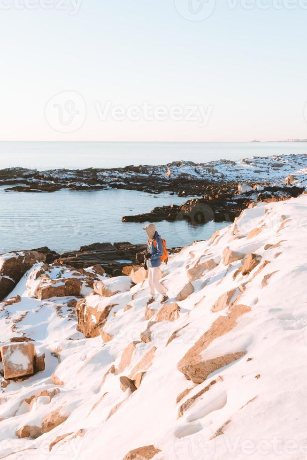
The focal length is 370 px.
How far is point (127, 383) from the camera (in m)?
6.332
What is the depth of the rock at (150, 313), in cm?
950.0
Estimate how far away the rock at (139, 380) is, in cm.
624.6
